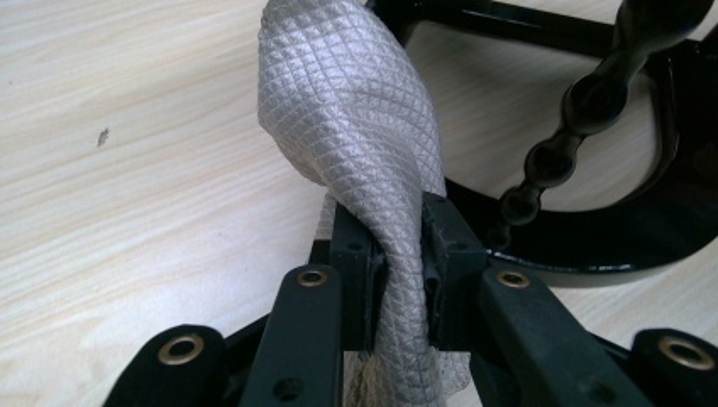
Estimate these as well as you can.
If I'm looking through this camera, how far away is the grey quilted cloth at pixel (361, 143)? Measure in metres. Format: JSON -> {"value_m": 0.087}
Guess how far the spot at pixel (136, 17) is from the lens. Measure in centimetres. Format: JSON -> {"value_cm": 31.1}
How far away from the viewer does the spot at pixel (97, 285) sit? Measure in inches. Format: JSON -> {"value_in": 7.3}
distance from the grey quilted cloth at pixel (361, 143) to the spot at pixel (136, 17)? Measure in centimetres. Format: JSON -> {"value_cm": 32.8}
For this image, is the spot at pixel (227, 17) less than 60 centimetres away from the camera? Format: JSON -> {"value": true}
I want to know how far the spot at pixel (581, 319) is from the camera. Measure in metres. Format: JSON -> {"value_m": 0.178}
